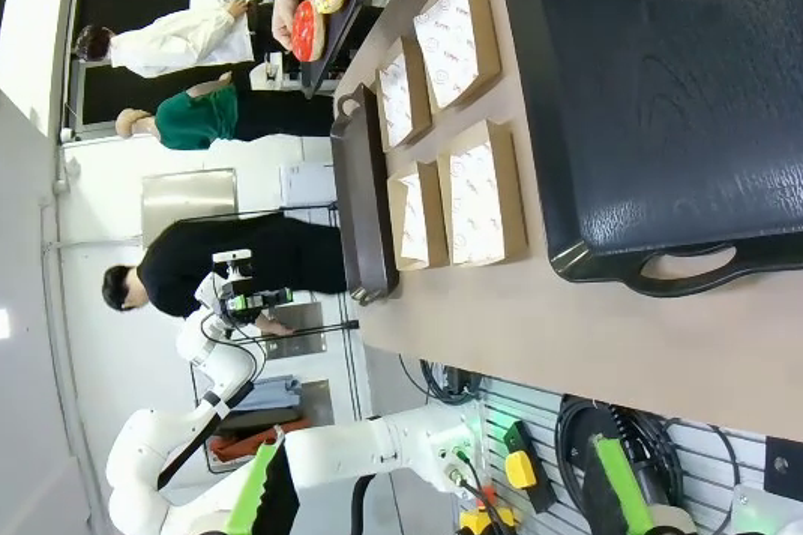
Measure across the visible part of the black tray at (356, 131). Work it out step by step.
True size: about 39.8 cm
Edges: (351, 93), (375, 299)
Apparent size = sqrt((375 - 351)^2 + (299 - 93)^2) = 207 px
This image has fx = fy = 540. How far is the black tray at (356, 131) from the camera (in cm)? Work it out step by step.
Depth = focal length * true size / apparent size = 540 * 39.8 / 207 = 103.8 cm
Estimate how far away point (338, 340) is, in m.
4.26
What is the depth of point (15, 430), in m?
2.36
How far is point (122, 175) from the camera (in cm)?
357.8
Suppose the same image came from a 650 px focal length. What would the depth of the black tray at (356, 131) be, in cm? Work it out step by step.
Depth = focal length * true size / apparent size = 650 * 39.8 / 207 = 125.0 cm
